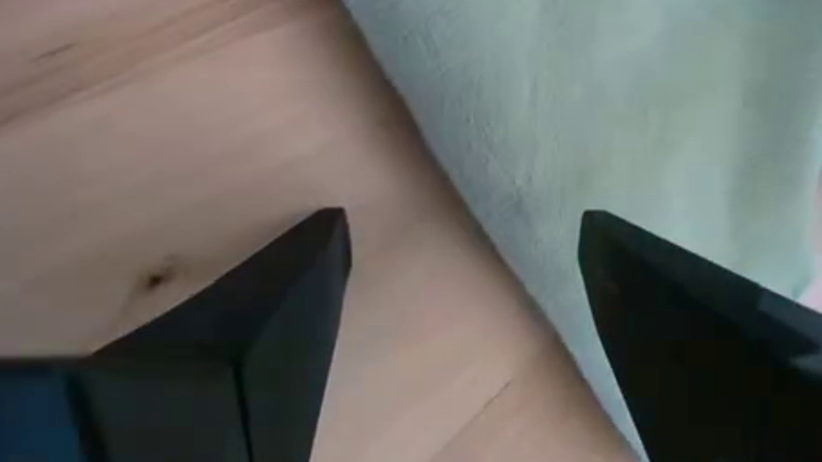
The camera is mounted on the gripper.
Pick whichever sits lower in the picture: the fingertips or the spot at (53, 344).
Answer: the spot at (53, 344)
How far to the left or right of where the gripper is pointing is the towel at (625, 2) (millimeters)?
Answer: 46 right
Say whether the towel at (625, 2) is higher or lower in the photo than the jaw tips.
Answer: higher
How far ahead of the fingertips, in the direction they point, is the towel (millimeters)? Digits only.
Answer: 50
